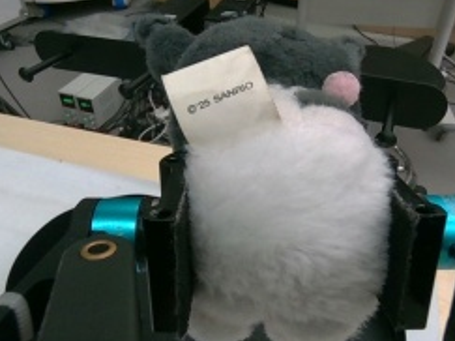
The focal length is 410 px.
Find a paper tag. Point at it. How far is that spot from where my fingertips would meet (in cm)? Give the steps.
Where the fingertips would meet: pixel (263, 188), depth ≈ 11.2 cm
Paper tag: pixel (221, 96), depth ≈ 9.0 cm
Forward = object depth − fingertip depth = 9.0 − 11.2 = -2.2 cm
Right of the fingertips ≈ -1.1 cm
Down from the fingertips ≈ -2.2 cm
Straight-line distance = √(forward² + right² + down²) = √((-2.2)² + (-1.1)² + (-2.2)²) = 3.3 cm
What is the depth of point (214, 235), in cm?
8.5
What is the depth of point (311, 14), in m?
1.798
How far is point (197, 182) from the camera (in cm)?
8.8
